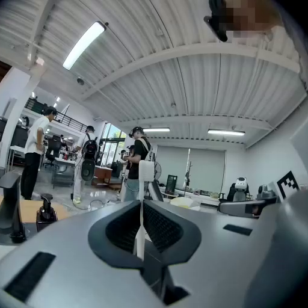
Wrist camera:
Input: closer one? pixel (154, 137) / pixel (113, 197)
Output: Pixel (113, 197)
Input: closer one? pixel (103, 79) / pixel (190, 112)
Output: Pixel (103, 79)
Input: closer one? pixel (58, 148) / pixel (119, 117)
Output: Pixel (58, 148)
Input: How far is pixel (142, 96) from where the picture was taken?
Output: 219 cm
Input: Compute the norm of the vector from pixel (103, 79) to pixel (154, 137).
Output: 379 cm
